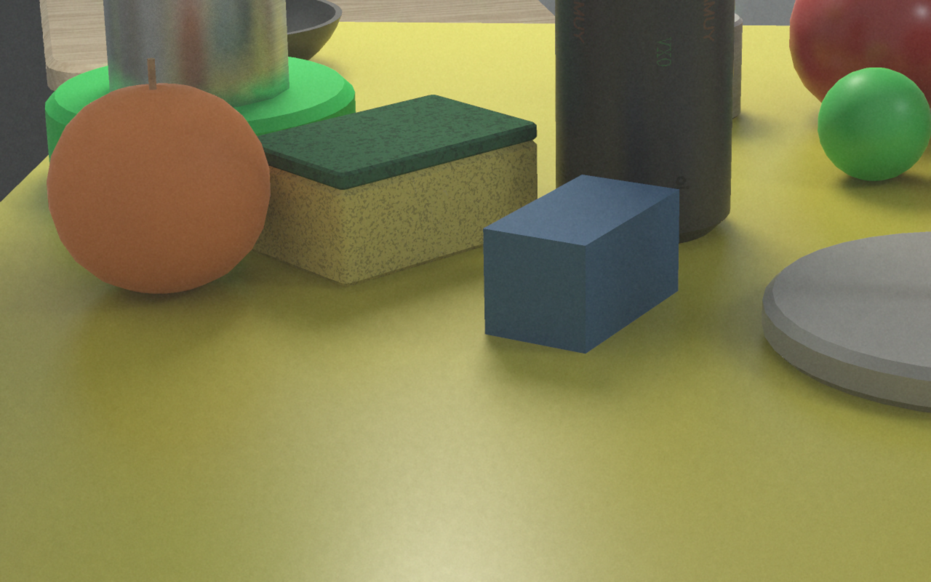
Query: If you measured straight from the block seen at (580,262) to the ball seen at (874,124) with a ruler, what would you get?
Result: About 19.6 cm.
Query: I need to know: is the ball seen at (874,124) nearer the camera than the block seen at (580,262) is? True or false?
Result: False.
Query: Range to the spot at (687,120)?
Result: About 78.5 cm.
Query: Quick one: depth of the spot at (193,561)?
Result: About 57.7 cm.
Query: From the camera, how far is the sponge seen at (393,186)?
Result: About 76.9 cm.
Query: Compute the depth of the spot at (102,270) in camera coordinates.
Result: About 74.6 cm.
